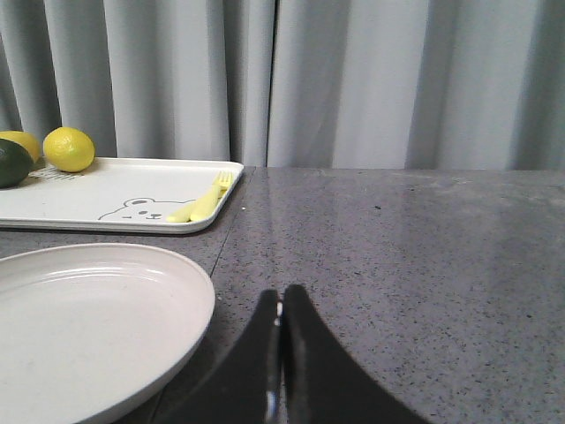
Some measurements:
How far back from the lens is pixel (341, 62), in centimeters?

68.4 cm.

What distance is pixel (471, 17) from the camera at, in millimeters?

Looks like 649 mm.

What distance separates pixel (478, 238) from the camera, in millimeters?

Maybe 449 mm.

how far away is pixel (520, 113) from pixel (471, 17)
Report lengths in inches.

6.6 in

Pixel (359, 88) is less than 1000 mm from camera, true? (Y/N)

Y

